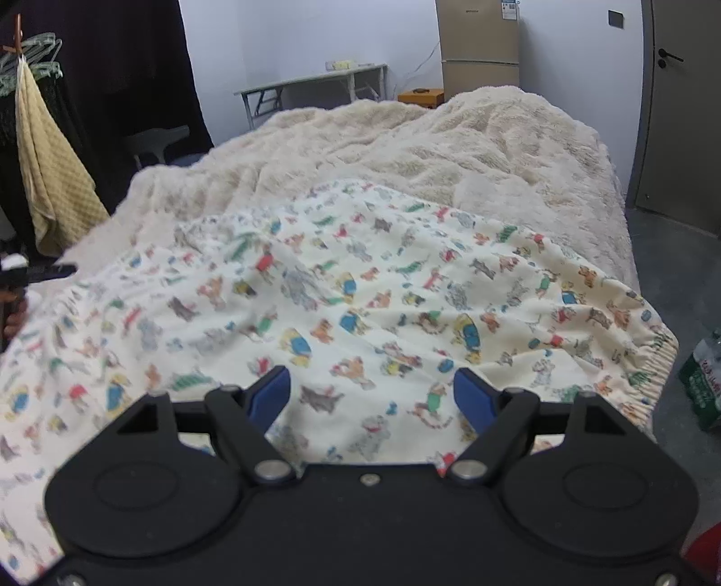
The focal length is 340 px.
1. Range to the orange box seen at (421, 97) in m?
1.45 m
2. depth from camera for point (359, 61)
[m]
1.69 m
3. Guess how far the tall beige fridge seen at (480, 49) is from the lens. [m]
1.09 m
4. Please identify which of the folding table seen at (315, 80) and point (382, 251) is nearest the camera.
point (382, 251)
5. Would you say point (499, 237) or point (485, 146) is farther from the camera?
point (485, 146)
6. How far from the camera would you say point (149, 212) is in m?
0.75 m
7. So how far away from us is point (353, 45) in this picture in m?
1.63 m
